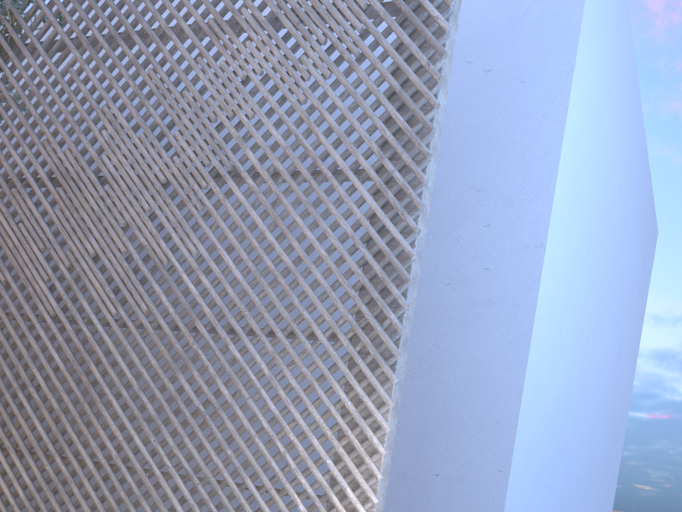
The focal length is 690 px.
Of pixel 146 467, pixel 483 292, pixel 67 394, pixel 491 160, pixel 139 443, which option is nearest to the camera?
pixel 139 443

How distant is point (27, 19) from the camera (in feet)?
15.9

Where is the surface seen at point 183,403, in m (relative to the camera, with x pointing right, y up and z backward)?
(-0.81, -0.71, -3.53)

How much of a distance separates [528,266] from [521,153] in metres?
0.66

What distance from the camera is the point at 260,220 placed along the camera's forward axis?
12.2ft

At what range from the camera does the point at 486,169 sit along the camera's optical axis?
14.7 feet

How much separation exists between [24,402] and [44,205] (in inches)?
43.2

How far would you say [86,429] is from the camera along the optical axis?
12.1 ft

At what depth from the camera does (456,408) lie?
4.01 metres

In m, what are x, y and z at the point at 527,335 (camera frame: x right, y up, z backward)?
(1.05, -0.42, -3.98)

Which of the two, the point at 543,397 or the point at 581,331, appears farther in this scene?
the point at 581,331

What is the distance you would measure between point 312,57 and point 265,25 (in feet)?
1.07

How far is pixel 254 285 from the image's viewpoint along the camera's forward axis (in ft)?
12.1

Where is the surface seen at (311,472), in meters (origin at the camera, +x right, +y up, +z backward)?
(-0.15, -0.98, -3.21)

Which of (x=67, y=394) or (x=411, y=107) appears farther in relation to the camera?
(x=67, y=394)

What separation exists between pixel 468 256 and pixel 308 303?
1088 mm

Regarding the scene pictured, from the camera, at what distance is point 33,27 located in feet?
15.8

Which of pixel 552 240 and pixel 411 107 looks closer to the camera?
pixel 411 107

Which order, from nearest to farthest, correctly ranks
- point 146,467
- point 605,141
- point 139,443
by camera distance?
point 139,443, point 146,467, point 605,141

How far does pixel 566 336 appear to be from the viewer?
15.7 ft

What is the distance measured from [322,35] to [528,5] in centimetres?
147

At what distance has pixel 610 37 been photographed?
5.28m

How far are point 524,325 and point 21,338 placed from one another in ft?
9.43
